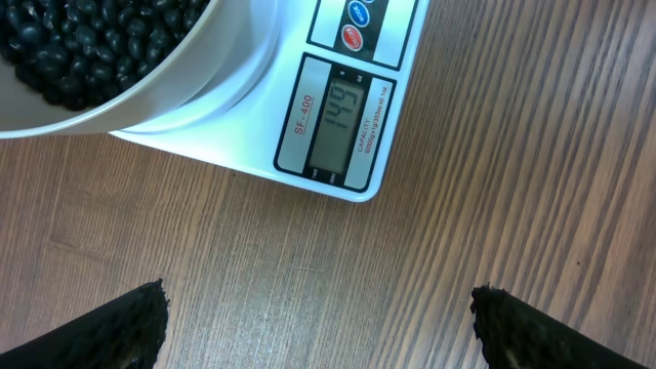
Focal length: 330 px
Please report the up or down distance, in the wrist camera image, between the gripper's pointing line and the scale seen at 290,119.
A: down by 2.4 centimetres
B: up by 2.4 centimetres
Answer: B: up by 2.4 centimetres
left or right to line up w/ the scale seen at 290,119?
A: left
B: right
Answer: A: left
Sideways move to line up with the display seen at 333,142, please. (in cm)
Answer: right by 0.3 centimetres
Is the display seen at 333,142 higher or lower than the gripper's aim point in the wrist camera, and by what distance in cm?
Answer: up by 1.1 centimetres
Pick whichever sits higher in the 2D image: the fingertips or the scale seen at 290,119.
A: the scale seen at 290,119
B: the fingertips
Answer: A: the scale seen at 290,119
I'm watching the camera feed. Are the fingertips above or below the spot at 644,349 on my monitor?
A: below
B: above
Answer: B: above
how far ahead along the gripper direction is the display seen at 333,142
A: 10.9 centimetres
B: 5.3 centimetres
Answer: A: 10.9 centimetres
